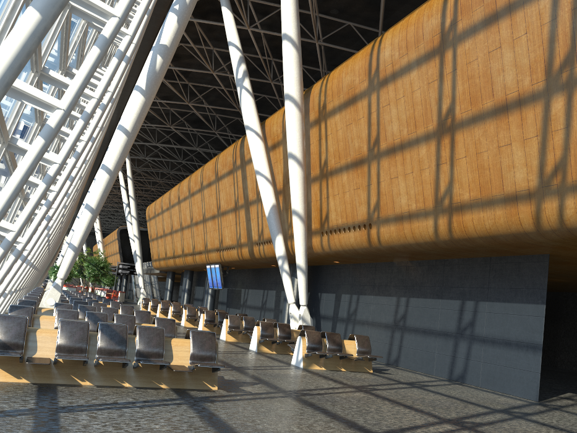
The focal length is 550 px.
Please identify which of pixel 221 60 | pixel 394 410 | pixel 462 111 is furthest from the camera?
pixel 221 60

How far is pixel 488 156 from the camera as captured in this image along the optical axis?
10.4 metres

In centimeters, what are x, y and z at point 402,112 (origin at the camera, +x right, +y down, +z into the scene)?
(259, -234, 1267)

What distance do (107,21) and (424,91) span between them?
25.8 feet

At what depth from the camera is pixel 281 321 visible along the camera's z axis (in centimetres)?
2127

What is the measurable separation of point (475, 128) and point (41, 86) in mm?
7656

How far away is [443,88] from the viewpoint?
37.4 feet

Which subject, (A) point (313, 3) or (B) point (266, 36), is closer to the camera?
(A) point (313, 3)

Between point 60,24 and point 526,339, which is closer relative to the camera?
point 60,24

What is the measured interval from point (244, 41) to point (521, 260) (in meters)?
27.4

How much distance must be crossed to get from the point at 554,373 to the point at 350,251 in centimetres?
949

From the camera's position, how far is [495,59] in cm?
1012

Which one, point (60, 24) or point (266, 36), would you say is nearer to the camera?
point (60, 24)

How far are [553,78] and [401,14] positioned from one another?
79.0 ft

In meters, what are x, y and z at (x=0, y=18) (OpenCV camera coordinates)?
(-2.63, -1.80, 5.15)

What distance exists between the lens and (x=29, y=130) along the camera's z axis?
32.0ft

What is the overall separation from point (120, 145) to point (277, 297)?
11.4 m

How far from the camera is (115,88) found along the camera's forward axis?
36.0 feet

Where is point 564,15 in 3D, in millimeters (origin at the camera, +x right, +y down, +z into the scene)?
(4270, -3096, 8815)

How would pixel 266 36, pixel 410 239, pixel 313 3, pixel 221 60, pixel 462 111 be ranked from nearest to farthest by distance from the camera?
1. pixel 462 111
2. pixel 410 239
3. pixel 313 3
4. pixel 266 36
5. pixel 221 60

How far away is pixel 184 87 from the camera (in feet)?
142

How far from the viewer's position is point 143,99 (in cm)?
1484

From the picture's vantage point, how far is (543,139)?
365 inches
